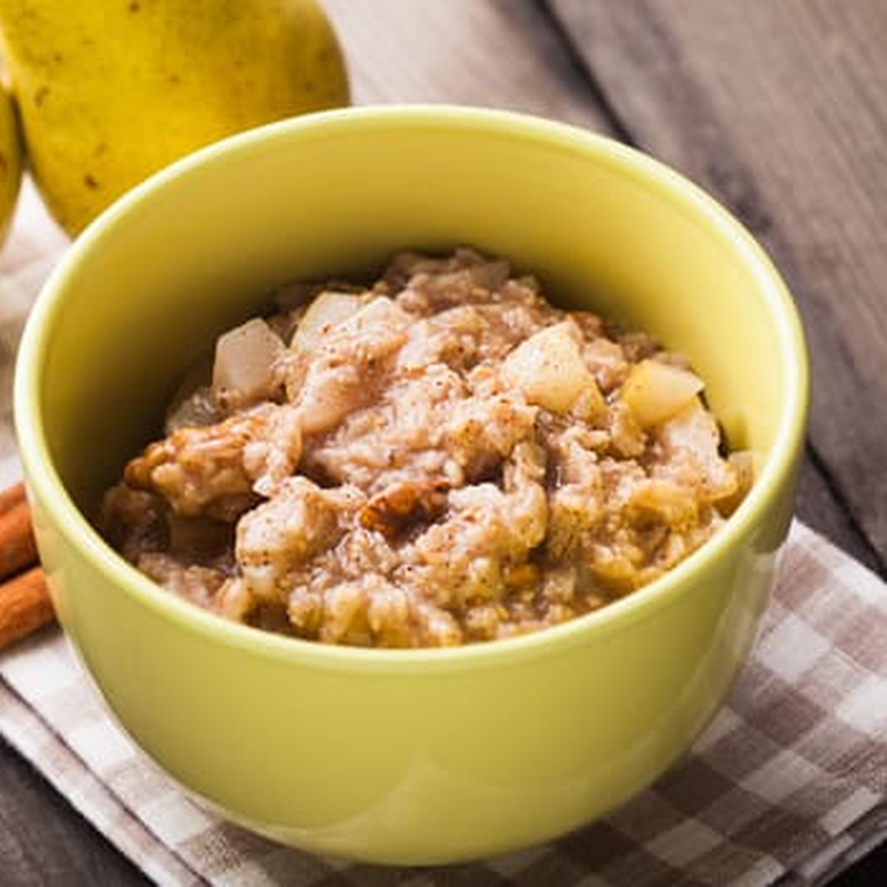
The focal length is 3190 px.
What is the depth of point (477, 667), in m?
0.518
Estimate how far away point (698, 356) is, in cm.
59.7
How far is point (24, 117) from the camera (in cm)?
69.8
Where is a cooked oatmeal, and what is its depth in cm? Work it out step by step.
Position in the image: (427, 462)
Opposite edges: (107, 492), (741, 457)
Size in the image = √((741 - 107)² + (492 - 457)²) = 635 px
Actual size ≈ 11.3 cm
Depth = focal length × actual size / size in the image = 3190 × 11.3 / 635 = 56.8 cm
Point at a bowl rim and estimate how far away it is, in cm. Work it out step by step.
Position in the image: (470, 652)
Opposite edges: (21, 416), (804, 363)
Size in the image = √((804 - 21)² + (416 - 363)²) = 785 px
Actual size ≈ 13.5 cm
Depth = focal length × actual size / size in the image = 3190 × 13.5 / 785 = 54.9 cm
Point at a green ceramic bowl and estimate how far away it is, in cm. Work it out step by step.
Position in the image: (404, 708)
Opposite edges: (381, 107), (434, 860)
Size in the image = √((434 - 381)² + (860 - 107)²) = 755 px
Actual size ≈ 13.3 cm
Depth = focal length × actual size / size in the image = 3190 × 13.3 / 755 = 56.2 cm
